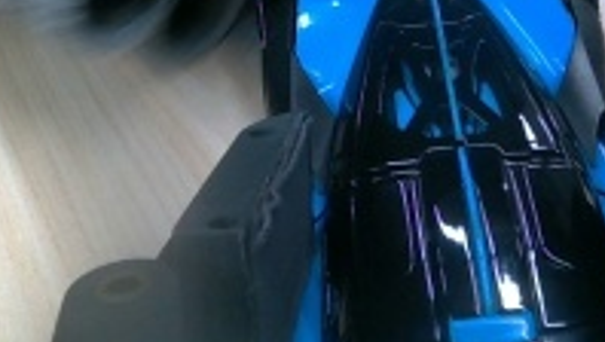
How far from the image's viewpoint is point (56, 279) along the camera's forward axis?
0.460 ft

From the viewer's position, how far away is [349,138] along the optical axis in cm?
9.4

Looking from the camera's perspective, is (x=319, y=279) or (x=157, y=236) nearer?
(x=319, y=279)

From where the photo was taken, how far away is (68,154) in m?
0.156

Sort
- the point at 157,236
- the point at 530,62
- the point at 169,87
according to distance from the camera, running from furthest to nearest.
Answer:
the point at 169,87
the point at 157,236
the point at 530,62

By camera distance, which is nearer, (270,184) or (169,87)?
(270,184)

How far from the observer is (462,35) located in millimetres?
100

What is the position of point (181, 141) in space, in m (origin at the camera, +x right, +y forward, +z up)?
(-0.026, 0.153, 0.007)

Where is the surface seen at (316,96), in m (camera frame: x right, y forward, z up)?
(0.002, 0.102, 0.012)

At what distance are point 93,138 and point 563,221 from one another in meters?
0.111

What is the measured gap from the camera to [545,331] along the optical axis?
0.073 m

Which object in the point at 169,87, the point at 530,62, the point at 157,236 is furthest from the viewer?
the point at 169,87

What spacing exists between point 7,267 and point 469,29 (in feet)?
0.335

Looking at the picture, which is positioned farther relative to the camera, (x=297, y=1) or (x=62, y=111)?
(x=62, y=111)

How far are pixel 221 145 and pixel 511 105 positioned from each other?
0.249ft

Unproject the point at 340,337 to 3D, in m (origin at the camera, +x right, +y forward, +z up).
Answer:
(0.005, 0.082, -0.020)

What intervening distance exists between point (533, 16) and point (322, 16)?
0.036 metres

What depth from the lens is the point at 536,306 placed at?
0.243 feet

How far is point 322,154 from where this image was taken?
98mm

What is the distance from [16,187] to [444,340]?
0.111 meters

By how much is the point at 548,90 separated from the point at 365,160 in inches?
1.19

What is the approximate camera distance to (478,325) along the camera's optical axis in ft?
0.239

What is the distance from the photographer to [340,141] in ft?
0.314
